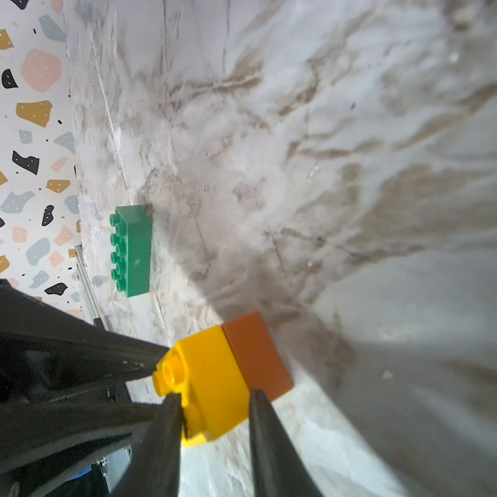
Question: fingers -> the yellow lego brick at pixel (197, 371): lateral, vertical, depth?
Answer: 0.8 cm left / 0.8 cm up / 0.6 cm forward.

